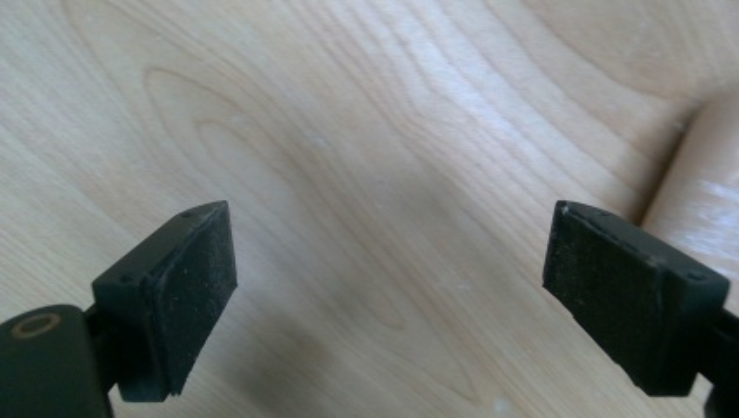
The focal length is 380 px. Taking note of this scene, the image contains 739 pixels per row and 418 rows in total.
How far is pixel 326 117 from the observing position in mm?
124

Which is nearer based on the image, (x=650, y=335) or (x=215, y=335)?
(x=650, y=335)

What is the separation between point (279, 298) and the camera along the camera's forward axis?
0.140m

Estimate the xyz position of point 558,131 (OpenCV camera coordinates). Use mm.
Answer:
(66, -27, 130)

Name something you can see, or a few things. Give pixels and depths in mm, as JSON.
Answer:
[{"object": "pale bar", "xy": [698, 195], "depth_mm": 118}]

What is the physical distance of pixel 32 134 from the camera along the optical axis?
12.1 cm

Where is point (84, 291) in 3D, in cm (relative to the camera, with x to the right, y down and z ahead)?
(-10.2, 3.0, 13.5)

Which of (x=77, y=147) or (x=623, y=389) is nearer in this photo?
(x=77, y=147)

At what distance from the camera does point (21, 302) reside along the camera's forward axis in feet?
0.444

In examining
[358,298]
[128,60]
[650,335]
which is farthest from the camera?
[358,298]

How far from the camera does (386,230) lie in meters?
0.135

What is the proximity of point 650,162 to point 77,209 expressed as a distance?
20.1 centimetres

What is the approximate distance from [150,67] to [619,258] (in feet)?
0.445

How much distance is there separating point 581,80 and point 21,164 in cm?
18.7

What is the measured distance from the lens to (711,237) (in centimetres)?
11.7

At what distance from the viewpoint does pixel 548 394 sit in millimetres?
158

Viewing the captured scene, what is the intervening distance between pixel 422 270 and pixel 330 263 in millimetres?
34

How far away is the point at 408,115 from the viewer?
0.126 meters
